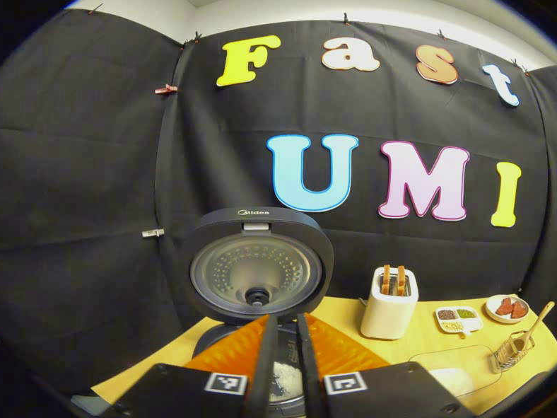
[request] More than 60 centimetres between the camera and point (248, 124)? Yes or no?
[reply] Yes
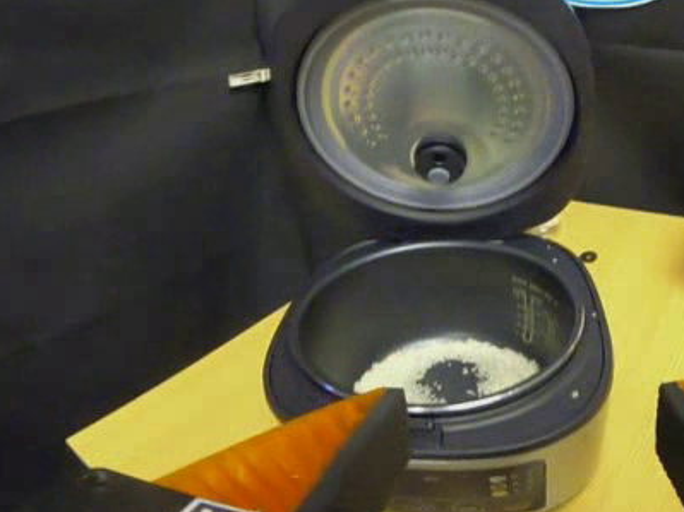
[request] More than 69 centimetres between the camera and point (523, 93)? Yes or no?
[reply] No
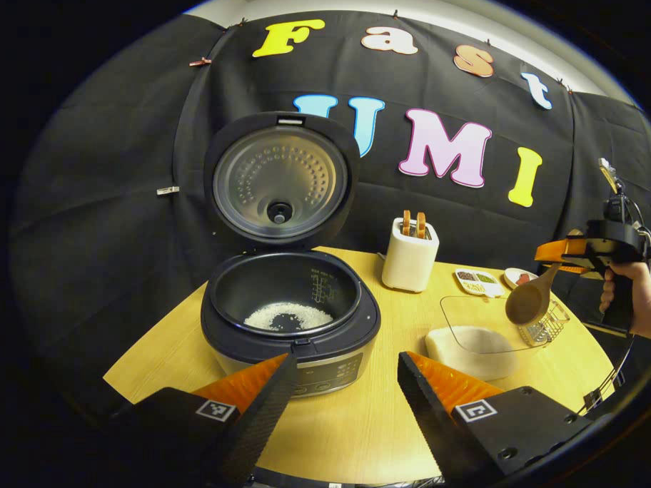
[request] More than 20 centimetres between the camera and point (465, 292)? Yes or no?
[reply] Yes
